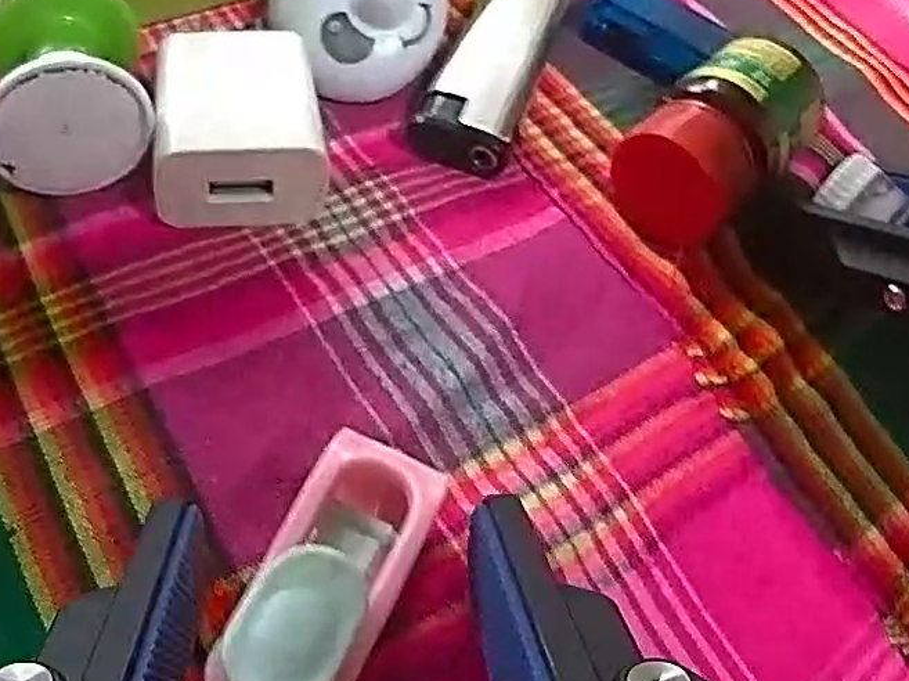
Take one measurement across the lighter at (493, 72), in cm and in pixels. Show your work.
True size: about 2.1 cm
Opposite edges: (450, 55), (532, 88)
Apparent size = sqrt((532 - 450)^2 + (88 - 55)^2) = 88 px
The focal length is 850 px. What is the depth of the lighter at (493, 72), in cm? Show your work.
Depth = focal length * true size / apparent size = 850 * 2.1 / 88 = 20.3 cm
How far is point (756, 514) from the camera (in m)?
0.138
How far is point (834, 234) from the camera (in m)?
0.154
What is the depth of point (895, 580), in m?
0.130
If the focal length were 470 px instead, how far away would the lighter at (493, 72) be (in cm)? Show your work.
Depth = focal length * true size / apparent size = 470 * 2.1 / 88 = 11.2 cm
